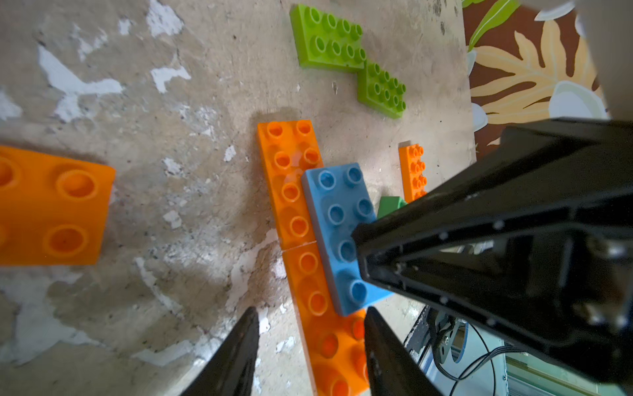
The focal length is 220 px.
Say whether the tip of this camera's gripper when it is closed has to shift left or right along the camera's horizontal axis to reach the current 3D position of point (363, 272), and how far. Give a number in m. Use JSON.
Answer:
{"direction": "right", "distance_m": 0.019}

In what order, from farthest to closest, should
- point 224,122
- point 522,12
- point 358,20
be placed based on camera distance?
point 522,12, point 358,20, point 224,122

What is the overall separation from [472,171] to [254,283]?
11.7 centimetres

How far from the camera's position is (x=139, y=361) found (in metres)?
0.090

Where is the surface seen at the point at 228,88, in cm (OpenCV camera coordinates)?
(-4.4, -5.2, 11.6)

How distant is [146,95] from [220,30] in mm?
50

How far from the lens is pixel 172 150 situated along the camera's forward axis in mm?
99

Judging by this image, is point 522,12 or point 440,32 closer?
point 440,32

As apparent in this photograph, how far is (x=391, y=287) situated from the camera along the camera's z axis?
0.085 metres

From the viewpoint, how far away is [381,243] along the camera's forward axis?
8.2cm

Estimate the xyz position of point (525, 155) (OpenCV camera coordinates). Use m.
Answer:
(0.077, -0.013, 0.080)

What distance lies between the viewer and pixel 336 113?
17.4cm

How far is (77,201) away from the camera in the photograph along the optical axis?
71 mm

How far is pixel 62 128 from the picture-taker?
7.6 centimetres

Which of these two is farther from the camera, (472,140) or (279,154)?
(472,140)

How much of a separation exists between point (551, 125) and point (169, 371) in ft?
0.607

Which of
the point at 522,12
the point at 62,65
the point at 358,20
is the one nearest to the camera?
the point at 62,65

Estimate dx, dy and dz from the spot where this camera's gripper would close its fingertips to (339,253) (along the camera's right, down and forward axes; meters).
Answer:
(0.012, -0.026, 0.003)

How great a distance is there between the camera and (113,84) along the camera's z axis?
0.086m

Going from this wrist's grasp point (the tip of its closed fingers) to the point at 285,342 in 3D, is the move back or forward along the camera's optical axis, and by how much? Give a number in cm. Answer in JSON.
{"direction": "forward", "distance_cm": 4.3}

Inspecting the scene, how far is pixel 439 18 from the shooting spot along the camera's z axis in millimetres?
333

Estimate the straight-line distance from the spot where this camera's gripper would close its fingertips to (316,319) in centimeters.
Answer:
0.1

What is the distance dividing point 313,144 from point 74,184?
3.81 inches

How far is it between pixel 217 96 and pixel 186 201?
0.051 metres

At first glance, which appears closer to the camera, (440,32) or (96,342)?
(96,342)

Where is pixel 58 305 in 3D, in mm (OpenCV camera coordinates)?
(-87, 35, 75)
